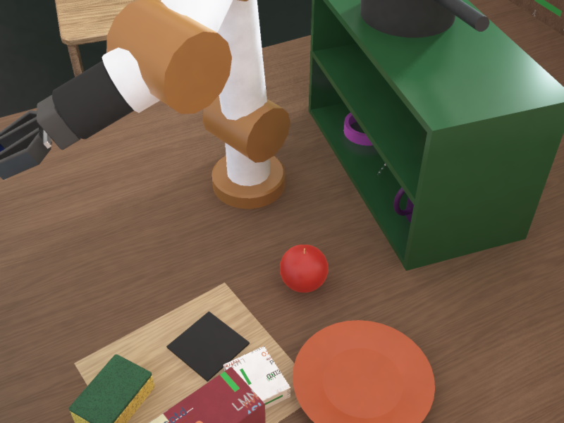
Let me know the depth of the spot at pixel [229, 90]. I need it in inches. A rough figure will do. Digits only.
45

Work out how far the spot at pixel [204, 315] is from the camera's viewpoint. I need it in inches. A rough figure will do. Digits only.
44

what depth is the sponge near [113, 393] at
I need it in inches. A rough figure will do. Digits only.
38

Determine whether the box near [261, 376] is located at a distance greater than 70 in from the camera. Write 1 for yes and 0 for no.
0

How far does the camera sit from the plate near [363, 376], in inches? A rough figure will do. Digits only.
41

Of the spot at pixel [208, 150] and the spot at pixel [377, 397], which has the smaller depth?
spot at pixel [377, 397]

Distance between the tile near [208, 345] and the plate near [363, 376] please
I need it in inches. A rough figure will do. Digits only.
9

